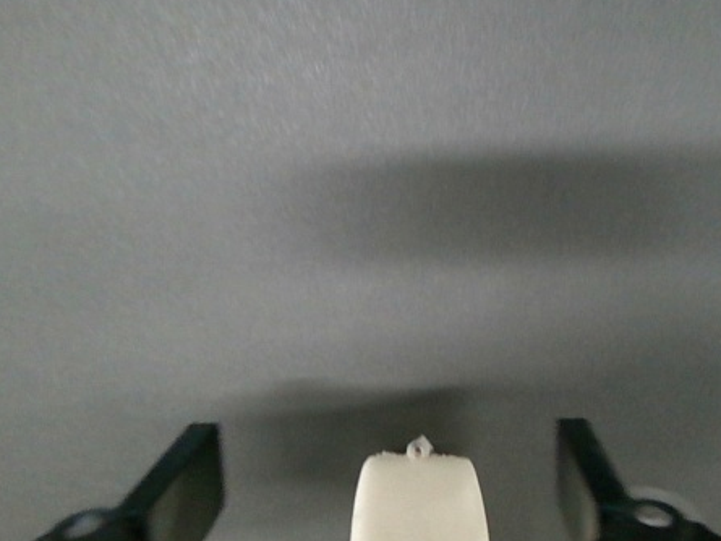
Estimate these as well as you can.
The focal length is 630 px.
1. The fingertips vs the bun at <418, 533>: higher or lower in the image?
higher
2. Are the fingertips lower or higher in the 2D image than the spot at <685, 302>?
lower
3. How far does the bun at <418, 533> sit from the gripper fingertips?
~2.7cm
